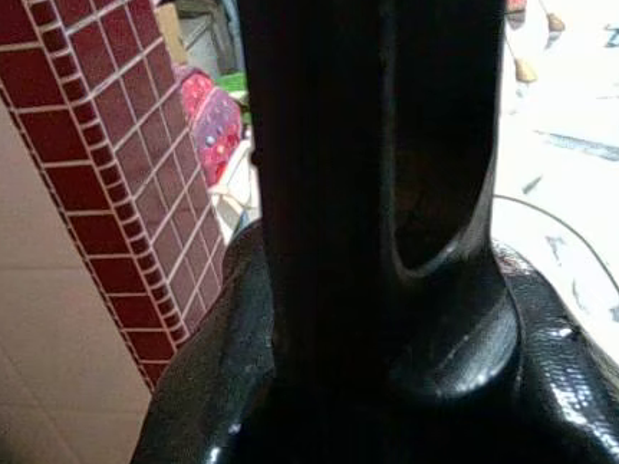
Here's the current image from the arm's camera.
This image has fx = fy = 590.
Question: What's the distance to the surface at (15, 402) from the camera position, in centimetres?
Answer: Approximately 82.3 centimetres.

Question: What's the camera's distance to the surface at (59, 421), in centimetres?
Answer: Approximately 82.9 centimetres.

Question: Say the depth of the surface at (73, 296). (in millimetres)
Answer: Approximately 645 millimetres.

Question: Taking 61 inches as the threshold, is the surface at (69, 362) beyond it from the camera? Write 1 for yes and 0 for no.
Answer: 0

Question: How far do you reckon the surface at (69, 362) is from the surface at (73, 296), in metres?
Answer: Approximately 0.129 metres.

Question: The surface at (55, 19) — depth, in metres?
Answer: Approximately 0.457 metres.

